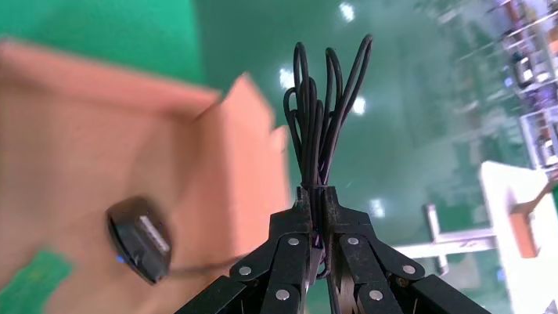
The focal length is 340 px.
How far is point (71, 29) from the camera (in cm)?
32.9
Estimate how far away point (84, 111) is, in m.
0.32
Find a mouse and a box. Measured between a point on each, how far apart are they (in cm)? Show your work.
Mouse: at (141, 236), depth ≈ 32.1 cm
Box: at (61, 149), depth ≈ 30.0 cm
Offset across the image ≈ 10.2 cm
Depth offset = 32.1 - 30.0 = 2.1 cm
Total distance = √(offset across the image² + depth offset²) = √(10.2² + 2.1²) = 10.4 cm
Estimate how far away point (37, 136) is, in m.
0.29
